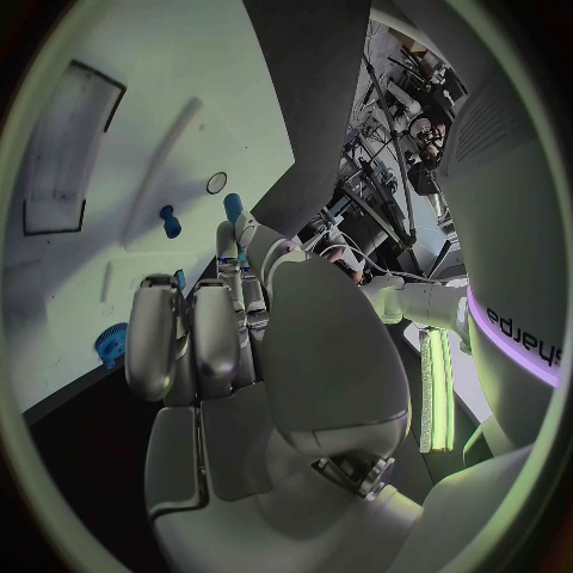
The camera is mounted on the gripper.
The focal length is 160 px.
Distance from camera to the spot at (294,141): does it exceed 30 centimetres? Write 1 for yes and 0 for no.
0
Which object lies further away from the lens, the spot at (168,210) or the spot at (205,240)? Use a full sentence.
For the spot at (168,210) versus the spot at (205,240), the deeper object is the spot at (205,240).
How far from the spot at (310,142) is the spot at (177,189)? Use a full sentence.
The distance from the spot at (177,189) to the spot at (310,142) is 19.4 centimetres.
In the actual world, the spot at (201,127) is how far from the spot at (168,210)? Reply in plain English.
Straight-line distance, the spot at (201,127) to the spot at (168,210): 6.0 centimetres.
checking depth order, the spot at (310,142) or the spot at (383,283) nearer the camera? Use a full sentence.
For the spot at (310,142) versus the spot at (383,283), closer to the camera is the spot at (310,142).
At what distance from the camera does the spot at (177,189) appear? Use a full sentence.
The spot at (177,189) appears at a camera distance of 10.5 centimetres.
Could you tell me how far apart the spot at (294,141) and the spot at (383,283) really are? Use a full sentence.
Taking depth into account, the spot at (294,141) and the spot at (383,283) are 39.3 centimetres apart.
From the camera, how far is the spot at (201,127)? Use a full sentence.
The distance from the camera to the spot at (201,127) comes out to 8.4 centimetres.
